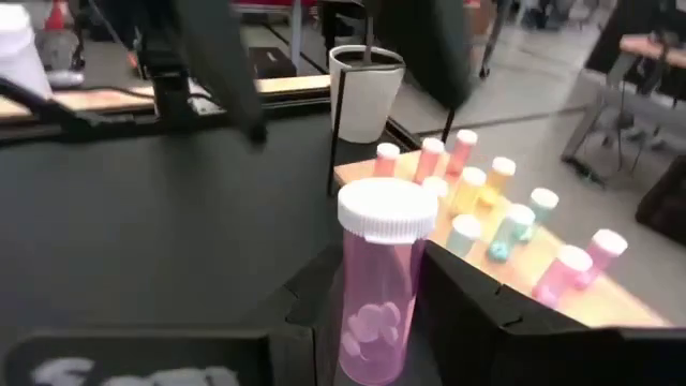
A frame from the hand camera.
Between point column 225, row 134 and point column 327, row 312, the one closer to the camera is point column 327, row 312.
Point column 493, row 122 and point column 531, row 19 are 3396 millimeters apart.
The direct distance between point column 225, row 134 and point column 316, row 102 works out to 199 millimeters.
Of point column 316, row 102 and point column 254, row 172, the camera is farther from point column 316, row 102.
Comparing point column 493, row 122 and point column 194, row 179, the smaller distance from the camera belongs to point column 194, row 179.
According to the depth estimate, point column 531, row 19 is 5065 millimeters from the camera.
